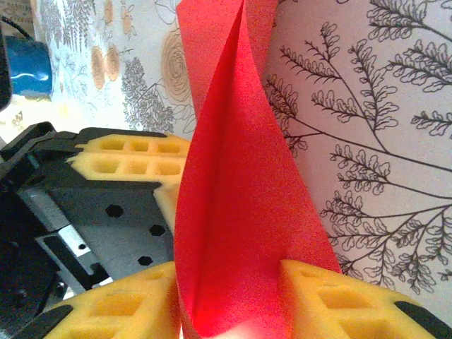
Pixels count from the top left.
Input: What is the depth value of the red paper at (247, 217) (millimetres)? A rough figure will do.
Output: ~94 millimeters
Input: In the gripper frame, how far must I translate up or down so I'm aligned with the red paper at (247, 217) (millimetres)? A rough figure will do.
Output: up 17 millimeters
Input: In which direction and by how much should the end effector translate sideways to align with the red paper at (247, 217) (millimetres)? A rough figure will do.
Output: right 5 millimeters
